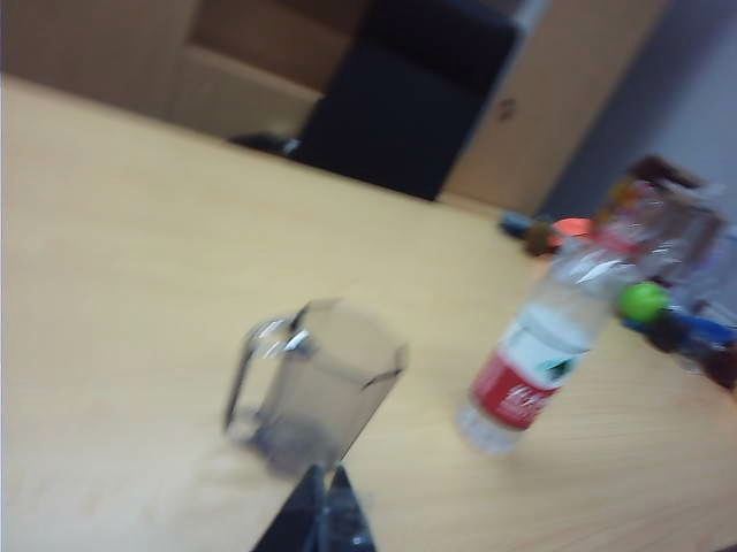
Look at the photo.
deeper object, the mug at pixel (317, 385) vs the point at (385, 79): point at (385, 79)
camera range to the bottle at pixel (559, 346) (centimetres): 42.7
deeper object, the point at (17, 200) vs the point at (540, 186): point at (540, 186)
closer to camera (the point at (618, 529) vs the point at (410, 202)): point at (618, 529)
the bottle at pixel (559, 346) to the point at (540, 186) dist (centimetres): 185.0
